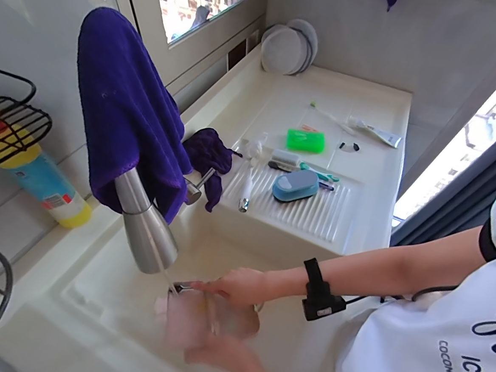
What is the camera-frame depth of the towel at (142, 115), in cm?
28.5
